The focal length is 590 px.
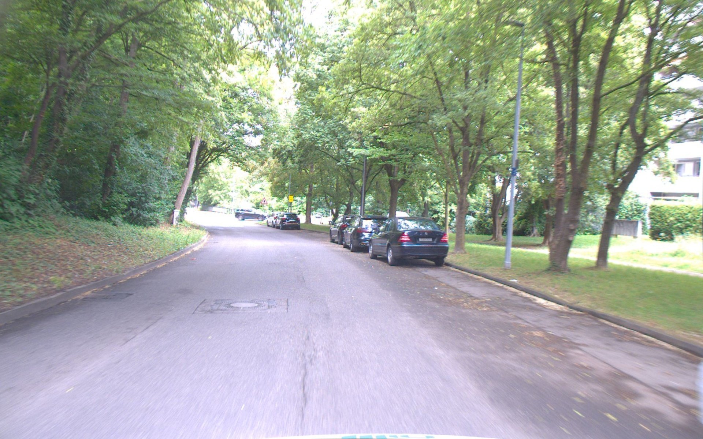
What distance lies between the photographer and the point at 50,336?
7.28 metres

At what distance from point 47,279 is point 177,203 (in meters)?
26.0

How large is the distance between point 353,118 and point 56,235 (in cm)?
1255

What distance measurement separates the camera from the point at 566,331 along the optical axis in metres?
7.86

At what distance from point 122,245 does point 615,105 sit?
51.8ft

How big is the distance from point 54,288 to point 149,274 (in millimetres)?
4505

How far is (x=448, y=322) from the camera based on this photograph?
27.6 ft

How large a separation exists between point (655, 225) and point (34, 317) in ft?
133

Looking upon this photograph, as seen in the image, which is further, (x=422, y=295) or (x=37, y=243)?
(x=37, y=243)

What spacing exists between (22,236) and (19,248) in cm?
107

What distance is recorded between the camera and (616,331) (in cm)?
789

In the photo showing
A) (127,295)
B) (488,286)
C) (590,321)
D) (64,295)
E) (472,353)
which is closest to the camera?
(472,353)

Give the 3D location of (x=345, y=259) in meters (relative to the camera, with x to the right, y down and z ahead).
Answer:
(-0.42, 1.40, 20.05)

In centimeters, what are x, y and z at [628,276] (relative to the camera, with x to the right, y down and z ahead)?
(620, 131, 1352)

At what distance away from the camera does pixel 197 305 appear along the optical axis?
9.62 m

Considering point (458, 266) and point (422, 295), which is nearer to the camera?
point (422, 295)

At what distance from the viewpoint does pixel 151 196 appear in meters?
30.8

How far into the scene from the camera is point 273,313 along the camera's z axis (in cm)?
889

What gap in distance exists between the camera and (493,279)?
45.7 ft

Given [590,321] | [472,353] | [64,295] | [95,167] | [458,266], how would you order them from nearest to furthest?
[472,353] < [590,321] < [64,295] < [458,266] < [95,167]

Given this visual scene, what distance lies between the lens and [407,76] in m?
12.8

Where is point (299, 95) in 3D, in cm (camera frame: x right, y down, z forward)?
(-365, -721, 3717)
